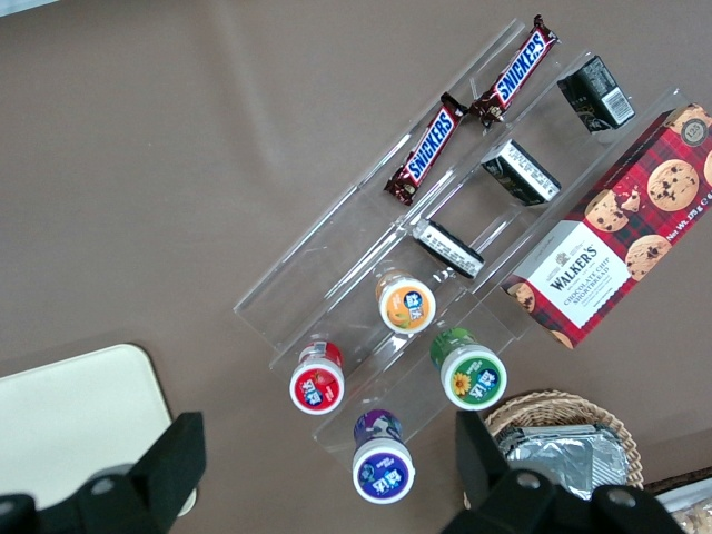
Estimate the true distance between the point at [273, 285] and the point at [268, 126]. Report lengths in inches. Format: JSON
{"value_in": 7.8}
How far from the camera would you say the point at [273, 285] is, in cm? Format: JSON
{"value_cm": 56.6}
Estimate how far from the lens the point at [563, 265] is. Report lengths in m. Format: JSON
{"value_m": 0.406}
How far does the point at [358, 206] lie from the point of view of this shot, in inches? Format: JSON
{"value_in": 22.0}
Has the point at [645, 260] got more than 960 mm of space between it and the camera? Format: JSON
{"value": false}
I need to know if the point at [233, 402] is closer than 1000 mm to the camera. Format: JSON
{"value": true}
